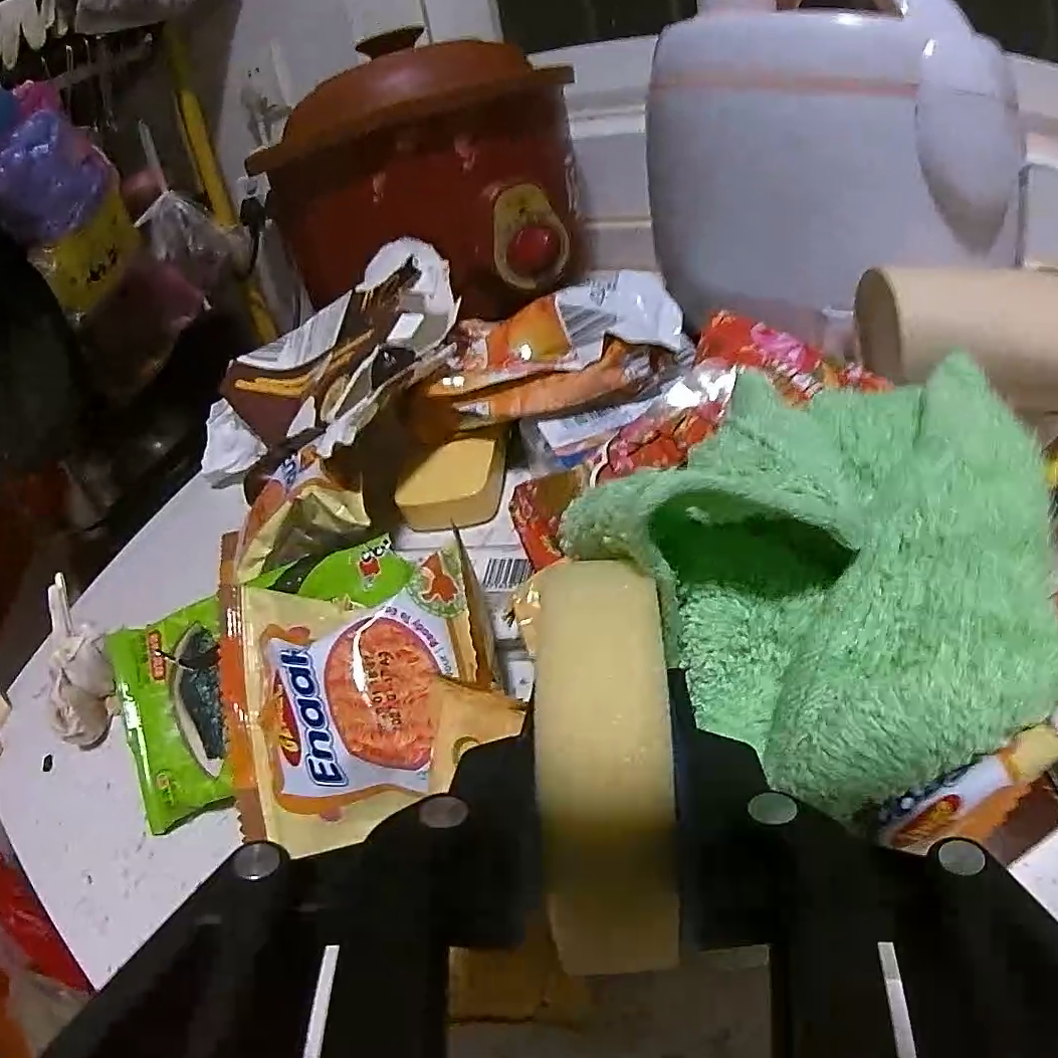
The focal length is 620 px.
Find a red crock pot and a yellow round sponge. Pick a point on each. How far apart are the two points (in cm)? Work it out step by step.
Red crock pot: pixel (425, 170), depth ≈ 28.9 cm
Yellow round sponge: pixel (606, 753), depth ≈ 8.6 cm
Difference in the image plane ≈ 26.1 cm
Depth difference = 28.9 − 8.6 = 20.3 cm
Distance = √(difference in the image plane² + depth difference²) = √(26.1² + 20.3²) = 33.1 cm
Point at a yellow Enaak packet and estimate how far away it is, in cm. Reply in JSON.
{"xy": [355, 702], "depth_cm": 15.6}
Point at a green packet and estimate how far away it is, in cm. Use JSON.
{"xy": [174, 702], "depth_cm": 18.0}
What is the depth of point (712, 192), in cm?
23.9
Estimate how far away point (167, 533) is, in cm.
31.2
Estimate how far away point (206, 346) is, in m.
0.680
